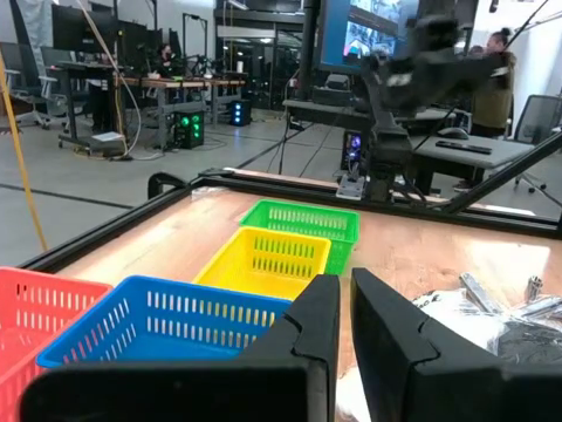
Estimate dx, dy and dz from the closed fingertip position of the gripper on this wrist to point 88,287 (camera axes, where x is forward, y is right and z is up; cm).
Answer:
(22.7, -18.2, -4.6)

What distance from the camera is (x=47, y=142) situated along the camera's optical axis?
4630mm

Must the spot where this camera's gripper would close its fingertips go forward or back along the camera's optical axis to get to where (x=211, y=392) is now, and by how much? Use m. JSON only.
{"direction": "back", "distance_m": 0.072}

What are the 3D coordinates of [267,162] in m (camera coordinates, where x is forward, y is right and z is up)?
(4.357, -0.144, 0.552)

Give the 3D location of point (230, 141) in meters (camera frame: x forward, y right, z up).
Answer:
(5.336, -0.694, 0.965)

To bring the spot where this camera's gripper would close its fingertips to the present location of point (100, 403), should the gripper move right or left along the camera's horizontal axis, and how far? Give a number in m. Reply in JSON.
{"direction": "left", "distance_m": 0.036}

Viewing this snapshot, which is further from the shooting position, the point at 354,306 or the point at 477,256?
the point at 477,256

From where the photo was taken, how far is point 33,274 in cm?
34.3

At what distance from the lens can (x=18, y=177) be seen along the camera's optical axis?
3377 mm

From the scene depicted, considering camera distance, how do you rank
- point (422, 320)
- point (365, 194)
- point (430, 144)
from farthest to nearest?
1. point (430, 144)
2. point (365, 194)
3. point (422, 320)

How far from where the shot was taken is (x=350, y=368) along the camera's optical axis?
30.5 centimetres

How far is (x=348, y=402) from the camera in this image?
27.9cm

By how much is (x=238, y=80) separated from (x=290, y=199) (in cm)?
516.3

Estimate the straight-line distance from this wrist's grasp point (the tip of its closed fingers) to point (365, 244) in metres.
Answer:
0.496

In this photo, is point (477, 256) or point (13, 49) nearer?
point (477, 256)

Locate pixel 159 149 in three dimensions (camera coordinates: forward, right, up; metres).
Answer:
(4.729, -1.462, 0.747)

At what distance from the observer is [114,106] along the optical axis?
14.728 ft

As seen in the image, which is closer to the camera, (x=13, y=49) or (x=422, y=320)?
(x=422, y=320)

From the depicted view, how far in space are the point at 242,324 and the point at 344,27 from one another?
1.167 m

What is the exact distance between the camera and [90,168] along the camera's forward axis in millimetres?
3811

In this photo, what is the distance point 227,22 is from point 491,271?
577.2 centimetres

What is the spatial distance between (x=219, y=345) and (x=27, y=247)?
235.5 cm

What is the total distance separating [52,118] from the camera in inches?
202.52

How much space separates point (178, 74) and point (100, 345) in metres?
5.178

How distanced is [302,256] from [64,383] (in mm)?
430

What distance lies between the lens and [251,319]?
1.078 ft

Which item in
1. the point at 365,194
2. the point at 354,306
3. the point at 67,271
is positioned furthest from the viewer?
the point at 365,194
